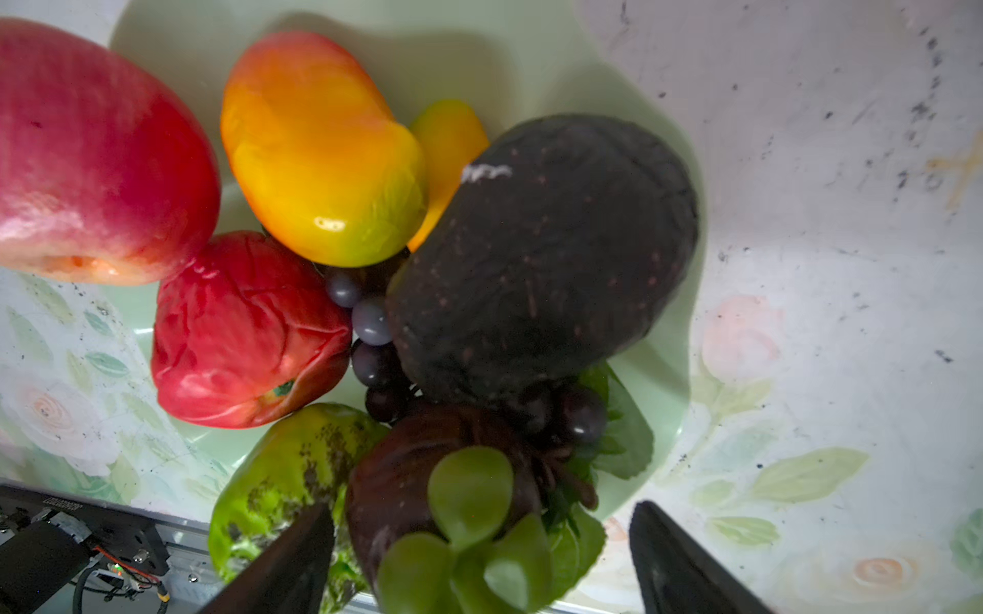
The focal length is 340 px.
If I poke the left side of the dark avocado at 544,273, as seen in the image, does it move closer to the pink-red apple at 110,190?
No.

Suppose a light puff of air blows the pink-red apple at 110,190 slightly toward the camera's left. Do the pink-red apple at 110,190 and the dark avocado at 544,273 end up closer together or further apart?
Further apart.

